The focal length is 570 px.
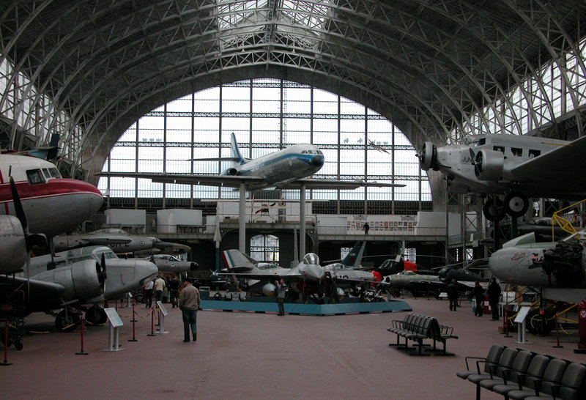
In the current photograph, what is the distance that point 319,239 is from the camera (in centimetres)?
6034

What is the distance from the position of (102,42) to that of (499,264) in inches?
1484

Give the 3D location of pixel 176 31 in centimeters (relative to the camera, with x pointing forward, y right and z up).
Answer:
(4722, -964, 1387)

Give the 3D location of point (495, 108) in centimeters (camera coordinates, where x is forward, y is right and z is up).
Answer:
(4572, 1617, 728)

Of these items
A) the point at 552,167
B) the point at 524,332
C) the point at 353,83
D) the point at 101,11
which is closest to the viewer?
the point at 524,332

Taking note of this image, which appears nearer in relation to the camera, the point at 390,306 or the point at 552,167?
the point at 552,167

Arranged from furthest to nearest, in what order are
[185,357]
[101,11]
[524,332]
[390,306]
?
[101,11]
[390,306]
[524,332]
[185,357]

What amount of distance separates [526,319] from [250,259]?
849 inches

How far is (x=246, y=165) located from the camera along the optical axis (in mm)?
42500

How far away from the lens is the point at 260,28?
5622 cm

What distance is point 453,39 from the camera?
42.8 meters

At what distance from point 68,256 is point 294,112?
4807 centimetres

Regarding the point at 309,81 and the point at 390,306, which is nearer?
the point at 390,306

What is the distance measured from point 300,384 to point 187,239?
50726 mm

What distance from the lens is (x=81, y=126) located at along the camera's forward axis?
59750 mm

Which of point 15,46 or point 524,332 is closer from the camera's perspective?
point 524,332

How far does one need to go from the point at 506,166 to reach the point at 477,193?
3.80 m

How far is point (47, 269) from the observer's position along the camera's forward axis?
61.0ft

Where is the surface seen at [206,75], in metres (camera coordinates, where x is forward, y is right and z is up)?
(63.84, -9.68, 13.85)

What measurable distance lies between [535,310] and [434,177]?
4805cm

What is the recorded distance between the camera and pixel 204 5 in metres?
45.7

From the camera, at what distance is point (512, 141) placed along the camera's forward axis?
24.6 metres

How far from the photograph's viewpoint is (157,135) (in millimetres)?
63781
